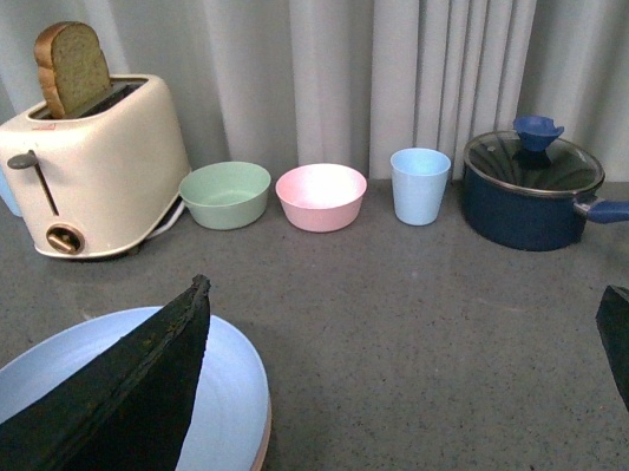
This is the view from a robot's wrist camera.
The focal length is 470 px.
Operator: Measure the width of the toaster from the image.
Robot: 20.7 centimetres or so.
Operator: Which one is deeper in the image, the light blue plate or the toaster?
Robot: The farther one is the toaster.
